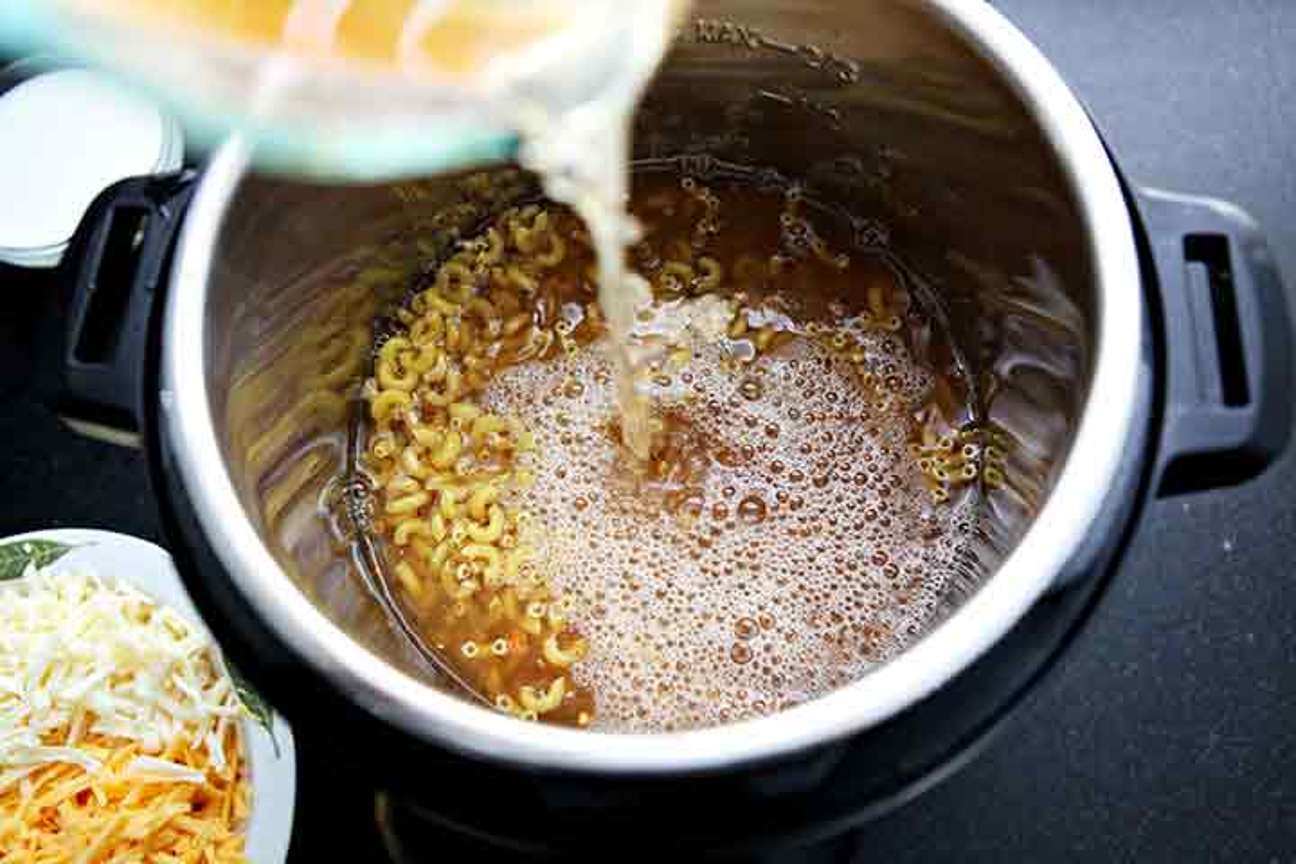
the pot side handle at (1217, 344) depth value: 55.7 centimeters
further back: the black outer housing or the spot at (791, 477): The spot at (791, 477)
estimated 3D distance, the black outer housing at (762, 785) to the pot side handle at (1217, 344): 17.1 centimeters
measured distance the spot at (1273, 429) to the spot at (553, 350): 26.3 centimeters
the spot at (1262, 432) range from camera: 53.9 centimeters
